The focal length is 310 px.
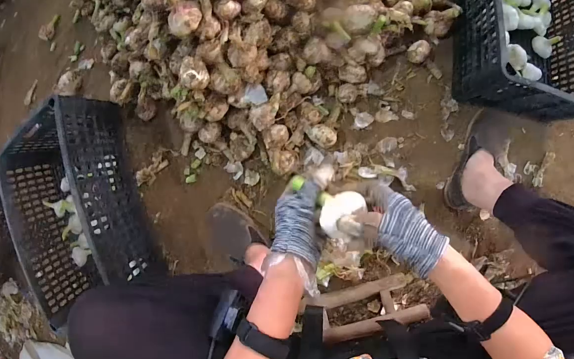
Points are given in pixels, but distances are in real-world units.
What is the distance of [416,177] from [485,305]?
1.266 feet

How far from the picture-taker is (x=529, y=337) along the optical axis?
0.233 meters

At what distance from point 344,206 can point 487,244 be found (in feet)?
1.639

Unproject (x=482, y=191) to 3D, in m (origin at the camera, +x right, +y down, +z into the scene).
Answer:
(0.368, 0.014, 0.494)

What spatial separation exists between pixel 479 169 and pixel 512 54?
29.1cm

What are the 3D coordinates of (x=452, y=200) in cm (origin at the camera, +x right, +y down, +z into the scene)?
(35.2, 3.8, 58.4)

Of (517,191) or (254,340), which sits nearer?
(254,340)

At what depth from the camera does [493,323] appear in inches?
10.00

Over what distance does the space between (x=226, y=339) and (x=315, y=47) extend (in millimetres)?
500

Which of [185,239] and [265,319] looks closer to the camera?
[265,319]

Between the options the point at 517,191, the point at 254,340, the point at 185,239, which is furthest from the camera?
the point at 185,239

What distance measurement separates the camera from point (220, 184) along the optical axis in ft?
2.179

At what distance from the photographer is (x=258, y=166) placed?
0.653 meters

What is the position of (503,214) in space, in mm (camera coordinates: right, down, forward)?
(383, 53, 442)

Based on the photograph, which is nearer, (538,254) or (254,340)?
(254,340)

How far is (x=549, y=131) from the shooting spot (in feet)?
1.849

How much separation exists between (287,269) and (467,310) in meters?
0.211

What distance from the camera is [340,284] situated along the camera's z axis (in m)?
0.631

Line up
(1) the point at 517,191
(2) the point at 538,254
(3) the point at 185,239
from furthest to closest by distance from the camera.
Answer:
1. (3) the point at 185,239
2. (1) the point at 517,191
3. (2) the point at 538,254

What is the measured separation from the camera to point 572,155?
551 mm

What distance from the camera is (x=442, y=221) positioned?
24.00 inches

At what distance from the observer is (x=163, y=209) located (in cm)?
68.5

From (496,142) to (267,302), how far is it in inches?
24.06
